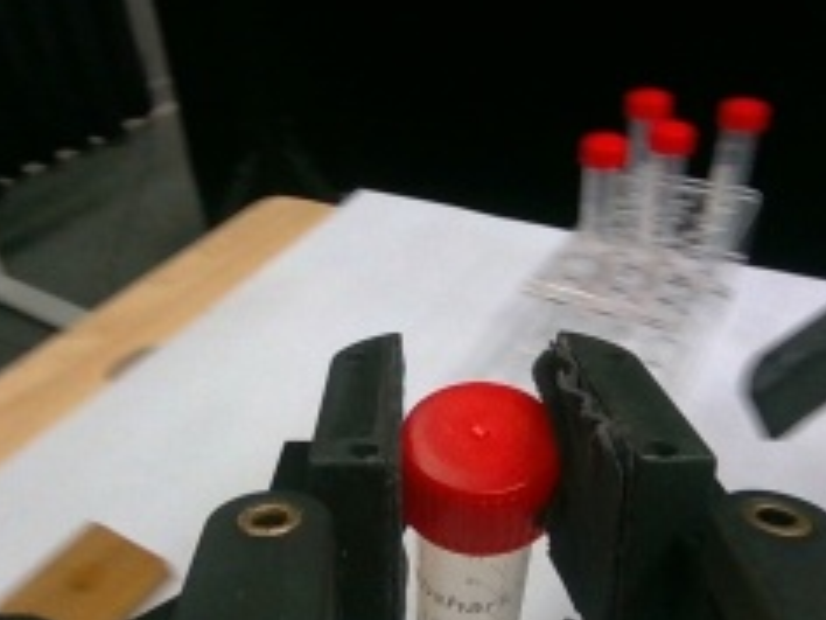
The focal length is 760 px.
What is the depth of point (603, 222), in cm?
39.8
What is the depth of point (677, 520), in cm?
7.2
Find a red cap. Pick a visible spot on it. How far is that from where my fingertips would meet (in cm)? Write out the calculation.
Where the fingertips would meet: at (470, 426), depth ~ 11.4 cm
Red cap: at (481, 460), depth ~ 8.3 cm
Forward = object depth - fingertip depth = 8.3 - 11.4 = -3.1 cm
Right of the fingertips ~ -0.1 cm
Down from the fingertips ~ 0.2 cm
Straight-line distance = sqrt(forward**2 + right**2 + down**2) = sqrt((-3.1)**2 + (-0.1)**2 + 0.2**2) = 3.1 cm
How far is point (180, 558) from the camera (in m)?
0.34
